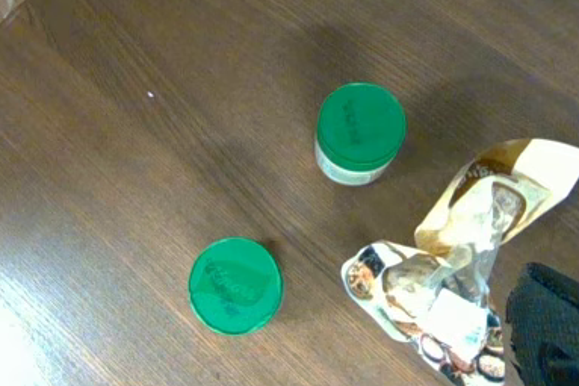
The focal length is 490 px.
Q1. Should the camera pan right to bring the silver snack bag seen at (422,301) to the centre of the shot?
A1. yes

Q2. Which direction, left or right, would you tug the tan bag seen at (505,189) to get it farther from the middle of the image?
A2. right

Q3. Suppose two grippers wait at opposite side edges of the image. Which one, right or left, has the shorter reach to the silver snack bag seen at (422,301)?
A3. right

